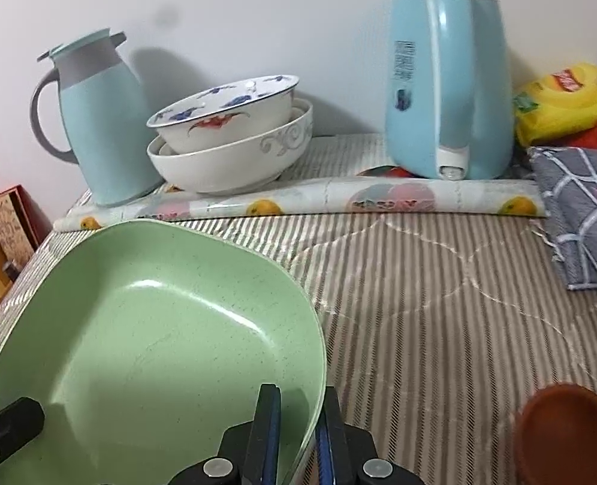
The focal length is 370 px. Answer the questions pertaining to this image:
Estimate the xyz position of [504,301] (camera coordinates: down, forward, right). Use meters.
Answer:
(0.040, 0.248, 0.157)

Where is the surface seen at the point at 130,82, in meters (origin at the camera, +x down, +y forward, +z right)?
(-0.221, 0.422, -0.217)

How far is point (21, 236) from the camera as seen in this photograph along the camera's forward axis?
68.9 cm

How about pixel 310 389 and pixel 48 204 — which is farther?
pixel 48 204

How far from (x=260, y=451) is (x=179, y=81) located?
0.532 meters

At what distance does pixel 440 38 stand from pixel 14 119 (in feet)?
2.444

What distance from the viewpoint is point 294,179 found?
0.428 m

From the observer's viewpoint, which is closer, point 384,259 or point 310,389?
point 310,389

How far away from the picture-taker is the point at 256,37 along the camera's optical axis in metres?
0.438

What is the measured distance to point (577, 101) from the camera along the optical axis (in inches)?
12.05

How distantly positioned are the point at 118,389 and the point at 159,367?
0.88 inches

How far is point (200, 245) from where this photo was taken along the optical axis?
15.1 cm

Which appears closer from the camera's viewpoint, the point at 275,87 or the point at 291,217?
the point at 291,217

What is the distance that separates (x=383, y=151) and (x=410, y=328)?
266 millimetres

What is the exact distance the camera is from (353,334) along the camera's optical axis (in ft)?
0.827

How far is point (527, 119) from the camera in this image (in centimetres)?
33.9

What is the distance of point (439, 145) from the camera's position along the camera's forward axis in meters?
0.326
